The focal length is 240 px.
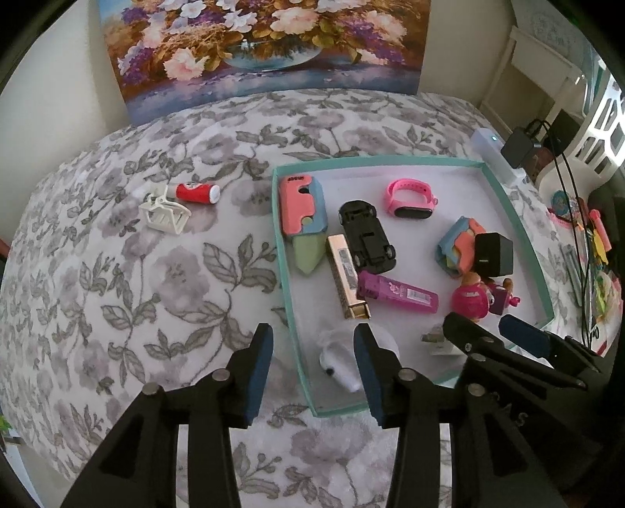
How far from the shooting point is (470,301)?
0.175 metres

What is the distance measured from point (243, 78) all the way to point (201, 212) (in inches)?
11.43

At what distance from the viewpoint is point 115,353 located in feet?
0.603

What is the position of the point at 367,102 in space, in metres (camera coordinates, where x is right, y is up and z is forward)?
(0.098, 0.289, 0.339)

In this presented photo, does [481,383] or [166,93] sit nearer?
[481,383]

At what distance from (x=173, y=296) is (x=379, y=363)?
0.681 feet

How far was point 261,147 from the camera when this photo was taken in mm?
287

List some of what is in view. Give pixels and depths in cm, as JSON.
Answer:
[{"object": "gold case", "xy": [347, 282], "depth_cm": 19.3}, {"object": "black toy car", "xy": [367, 235], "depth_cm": 20.6}, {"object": "magenta tube", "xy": [397, 292], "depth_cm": 18.7}, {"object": "teal-rimmed tray", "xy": [282, 250], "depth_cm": 20.2}, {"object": "white hair clip", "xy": [163, 211], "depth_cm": 21.3}, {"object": "red-and-white tube", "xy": [196, 192], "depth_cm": 23.6}]

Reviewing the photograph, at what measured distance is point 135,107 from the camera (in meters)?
0.303

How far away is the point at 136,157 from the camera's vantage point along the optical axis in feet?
0.974

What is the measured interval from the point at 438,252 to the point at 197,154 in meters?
0.333

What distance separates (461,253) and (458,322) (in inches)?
4.00

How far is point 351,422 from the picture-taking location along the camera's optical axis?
171mm

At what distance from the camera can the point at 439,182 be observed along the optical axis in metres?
0.265

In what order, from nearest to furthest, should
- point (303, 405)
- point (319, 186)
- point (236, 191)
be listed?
point (303, 405) → point (319, 186) → point (236, 191)

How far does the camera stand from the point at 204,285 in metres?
0.216

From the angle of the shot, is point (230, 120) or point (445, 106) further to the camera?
point (445, 106)

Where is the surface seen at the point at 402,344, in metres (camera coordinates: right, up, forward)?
(0.081, -0.067, 0.194)
